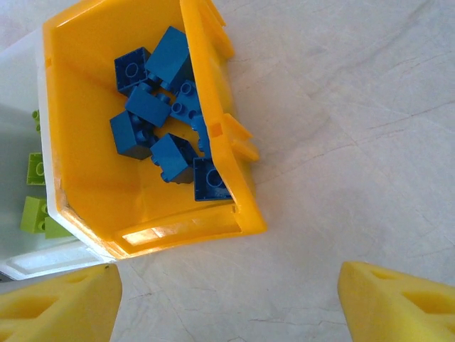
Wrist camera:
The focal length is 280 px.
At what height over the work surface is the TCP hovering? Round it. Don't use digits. twelve centimetres
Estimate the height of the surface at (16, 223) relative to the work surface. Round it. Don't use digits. three centimetres
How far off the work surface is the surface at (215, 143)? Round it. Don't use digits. eight centimetres
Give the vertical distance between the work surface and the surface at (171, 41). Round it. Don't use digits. three centimetres
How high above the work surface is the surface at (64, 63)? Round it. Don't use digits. seven centimetres
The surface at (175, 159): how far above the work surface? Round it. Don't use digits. three centimetres
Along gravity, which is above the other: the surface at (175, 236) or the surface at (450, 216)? the surface at (175, 236)
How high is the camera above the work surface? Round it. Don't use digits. twenty-one centimetres
